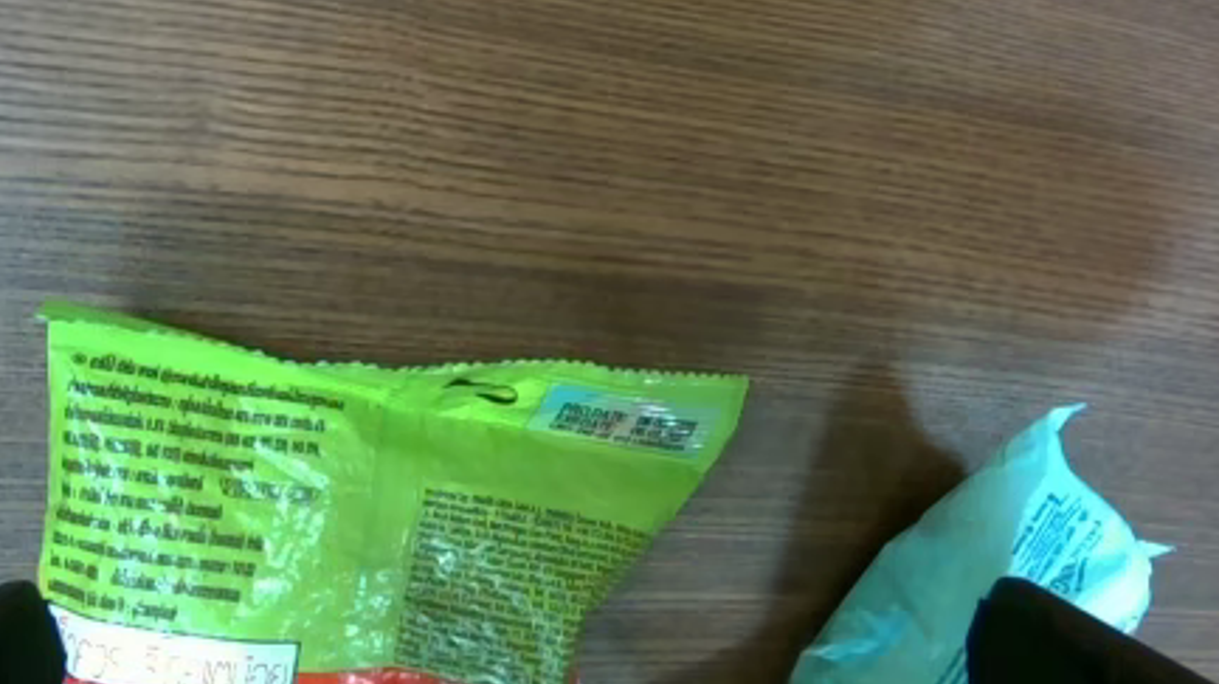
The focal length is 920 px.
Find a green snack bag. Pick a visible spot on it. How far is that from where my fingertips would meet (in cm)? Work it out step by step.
Where the fingertips would meet: at (511, 632), depth ≈ 9.5 cm
Green snack bag: at (344, 533), depth ≈ 17.9 cm
Forward = object depth − fingertip depth = 17.9 − 9.5 = 8.4 cm
Right of the fingertips ≈ -3.4 cm
Down from the fingertips ≈ 1.0 cm
Straight-line distance = √(forward² + right² + down²) = √(8.4² + (-3.4)² + 1.0²) = 9.1 cm
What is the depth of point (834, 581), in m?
0.244
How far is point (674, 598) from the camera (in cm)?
23.3
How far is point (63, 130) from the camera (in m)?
0.191
